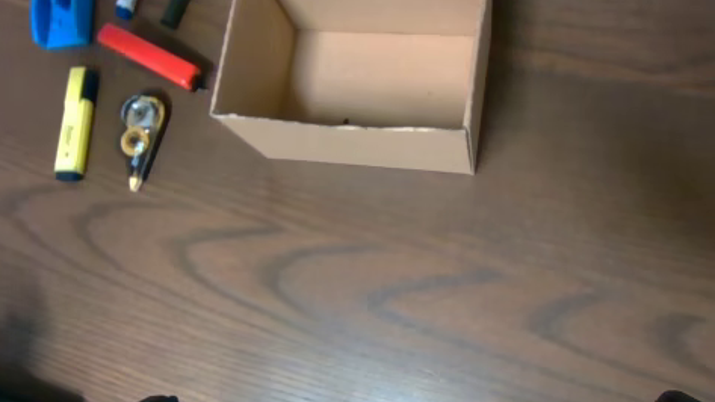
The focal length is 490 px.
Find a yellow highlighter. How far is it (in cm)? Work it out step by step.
Location: (85, 80)
Edges: (68, 180), (85, 68)
Size in the image = sqrt((85 - 68)^2 + (180 - 68)^2) = 113 px
True size: about 11.4 cm
Depth = focal length * true size / size in the image = 490 * 11.4 / 113 = 49.4 cm
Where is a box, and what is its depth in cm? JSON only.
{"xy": [349, 85], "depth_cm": 45.1}
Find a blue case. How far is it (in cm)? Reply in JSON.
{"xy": [61, 2], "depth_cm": 49.7}
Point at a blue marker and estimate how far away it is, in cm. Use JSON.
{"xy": [124, 12], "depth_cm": 49.4}
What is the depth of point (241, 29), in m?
0.390
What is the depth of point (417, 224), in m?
0.421
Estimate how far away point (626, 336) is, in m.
0.380
